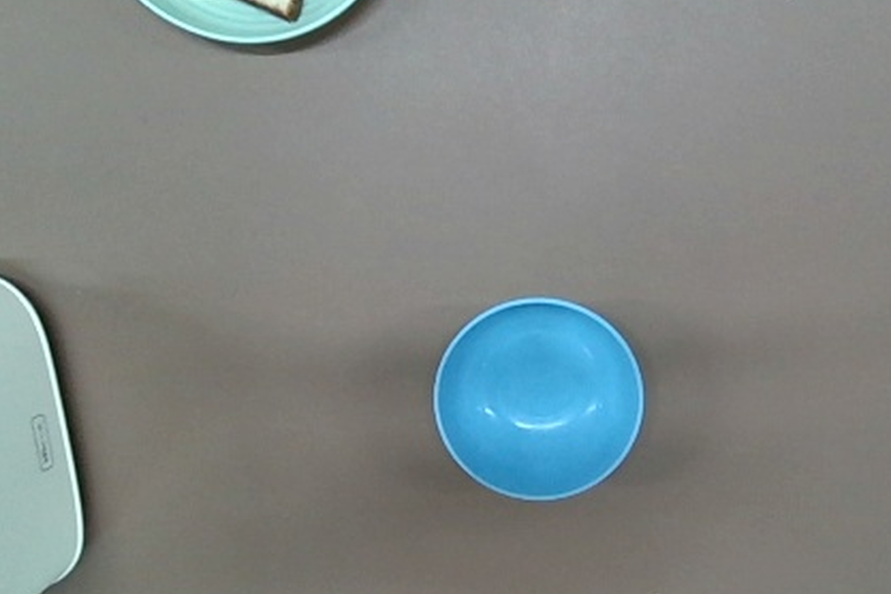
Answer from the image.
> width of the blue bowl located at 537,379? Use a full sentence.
The width of the blue bowl located at 537,379 is 13.8 cm.
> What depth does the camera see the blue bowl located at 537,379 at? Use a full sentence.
From the lens, the blue bowl located at 537,379 is about 57.6 cm away.
